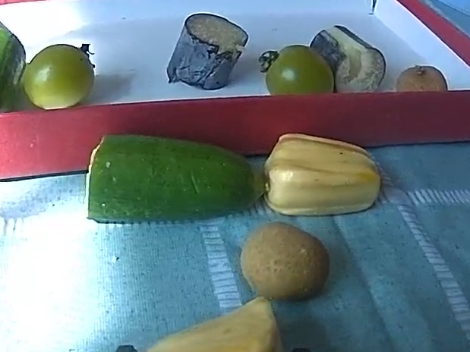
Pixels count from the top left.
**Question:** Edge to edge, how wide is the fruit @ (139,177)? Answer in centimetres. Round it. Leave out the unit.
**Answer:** 3

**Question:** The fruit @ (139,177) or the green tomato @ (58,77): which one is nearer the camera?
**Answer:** fruit

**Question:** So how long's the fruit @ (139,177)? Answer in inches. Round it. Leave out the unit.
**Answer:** 3

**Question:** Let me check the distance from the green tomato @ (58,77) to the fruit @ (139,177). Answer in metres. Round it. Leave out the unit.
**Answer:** 0.09

